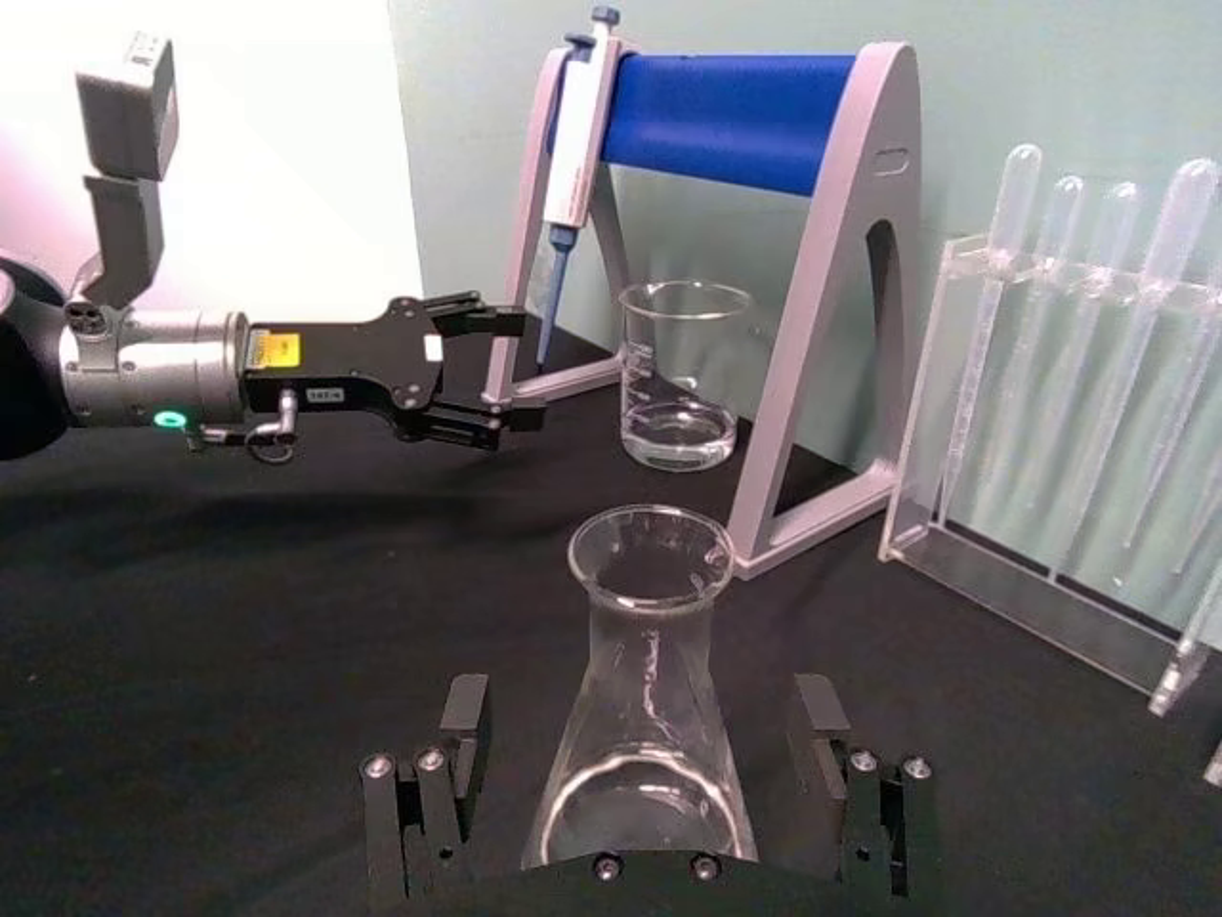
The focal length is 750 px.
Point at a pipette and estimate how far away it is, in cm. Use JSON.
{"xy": [1020, 176], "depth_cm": 34.1}
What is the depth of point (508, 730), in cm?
33.3
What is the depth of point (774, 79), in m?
0.40
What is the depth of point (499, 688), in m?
0.35
